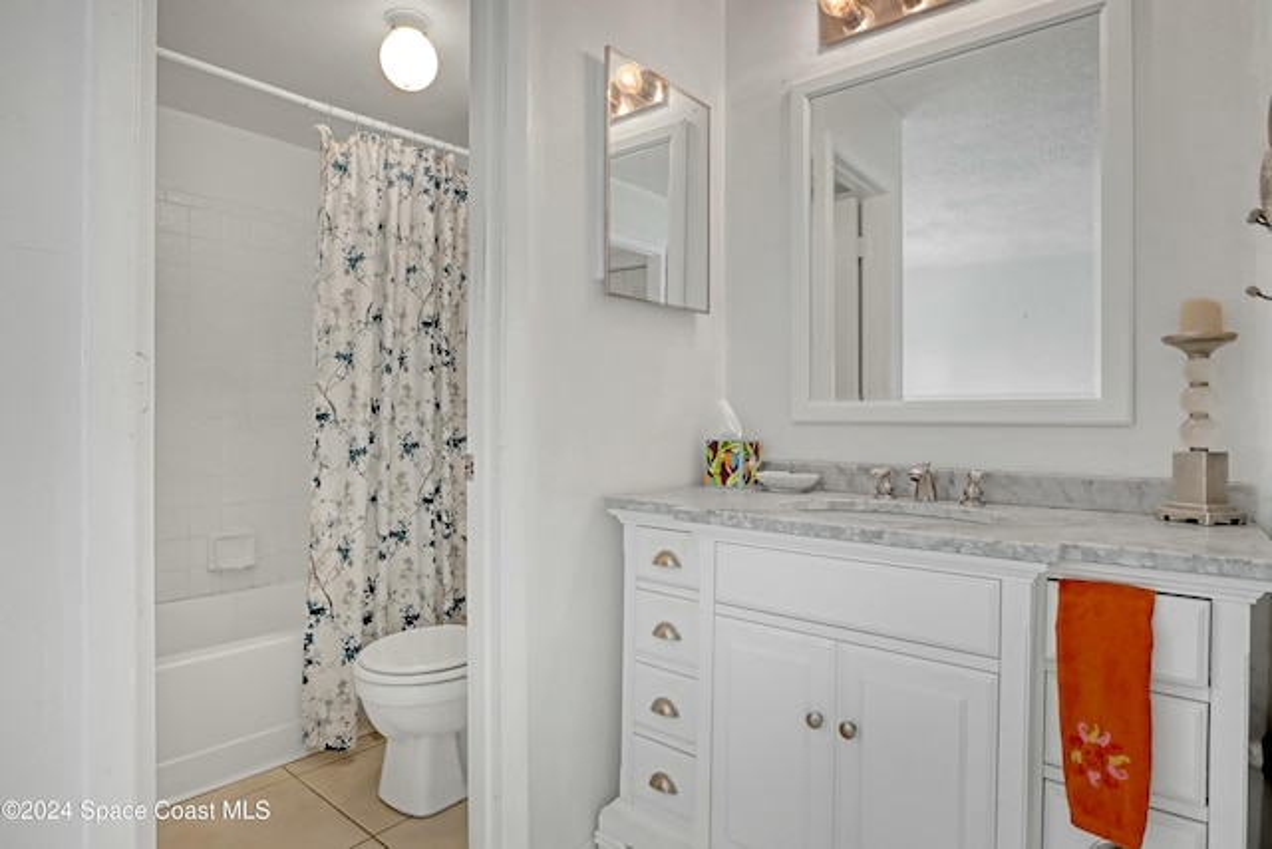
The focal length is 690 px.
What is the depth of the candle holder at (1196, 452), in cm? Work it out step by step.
Edges: (1194, 335), (1202, 525)
Actual size ~ 36.9 cm
Size in the image = sqrt((1202 - 1194)**2 + (525 - 335)**2) = 190 px
Depth = focal length * actual size / size in the image = 690 * 36.9 / 190 = 134.0 cm
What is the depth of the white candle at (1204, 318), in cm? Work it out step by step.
Edges: (1179, 318), (1223, 318)
Actual size ~ 8.6 cm
Size in the image = 1223 - 1179 = 44 px
Depth = focal length * actual size / size in the image = 690 * 8.6 / 44 = 134.9 cm
